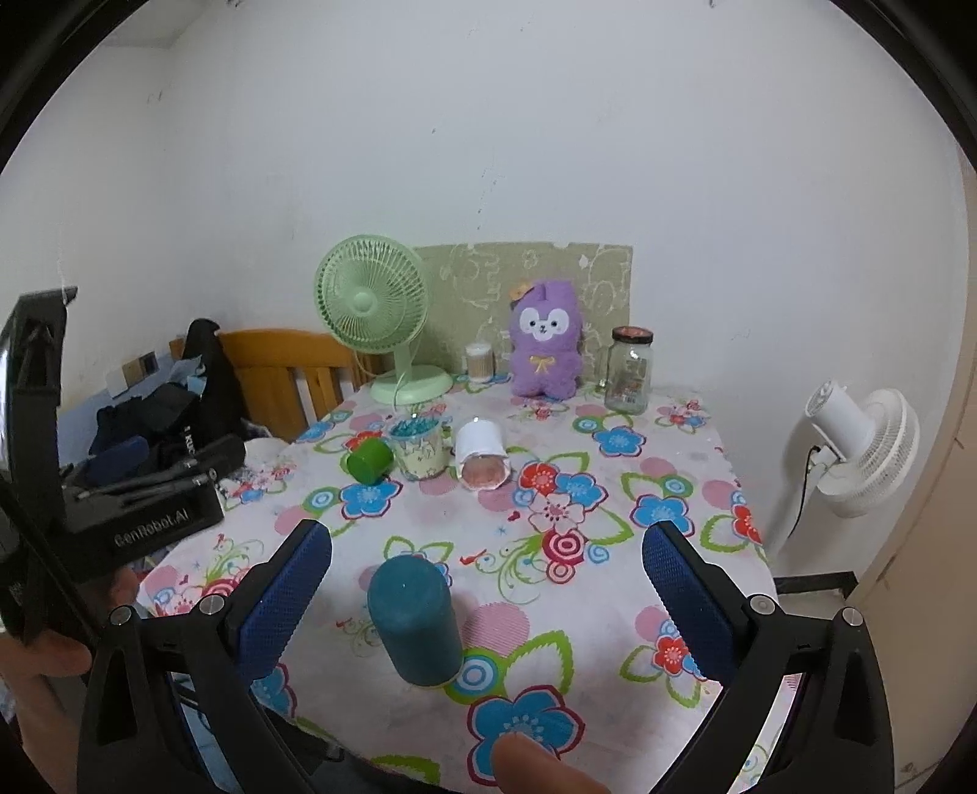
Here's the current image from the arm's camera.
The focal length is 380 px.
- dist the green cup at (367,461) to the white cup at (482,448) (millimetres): 155
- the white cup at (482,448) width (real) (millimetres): 64
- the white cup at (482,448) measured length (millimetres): 92
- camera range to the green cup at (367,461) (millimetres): 480
